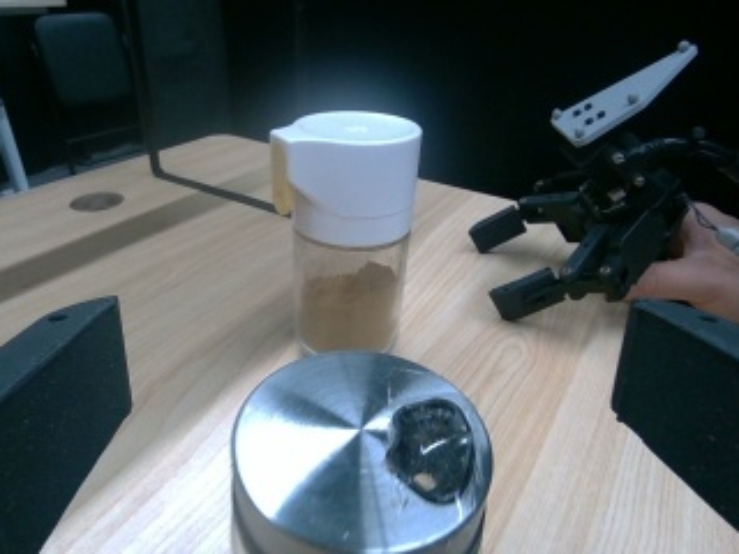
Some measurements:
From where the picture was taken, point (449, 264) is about 36 cm away.
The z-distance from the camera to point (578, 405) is 25 cm.
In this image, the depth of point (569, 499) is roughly 20 cm.
